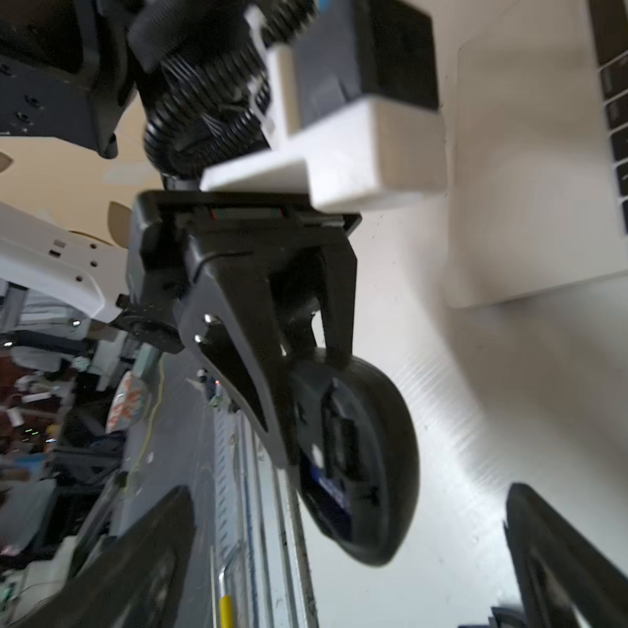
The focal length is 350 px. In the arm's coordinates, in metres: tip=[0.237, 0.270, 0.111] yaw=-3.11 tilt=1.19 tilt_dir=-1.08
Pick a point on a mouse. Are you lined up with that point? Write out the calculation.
Mouse: at (351, 462)
Where the gripper would land if lowered straight down: (365, 512)
Error right in the image: about -0.001 m
Error up in the image: about 0.012 m
Image right, in the arm's axes = (cos(yaw), sin(yaw)) = (cos(-3.11), sin(-3.11)) = (-1.000, -0.032)
Image up, in the arm's axes = (-sin(yaw), cos(yaw)) = (0.032, -1.000)
Move = error right * image right + error up * image up = -0.001 * (-1.000, -0.032) + 0.012 * (0.032, -1.000) = (0.001, -0.012) m
Goal = tip + move = (0.237, 0.270) + (0.001, -0.012) = (0.238, 0.258) m
Distance to move = sqrt(0.001^2 + (-0.012)^2) = 0.012 m
Lined up (within 0.02 m)? 0.012 < 0.02, so yes
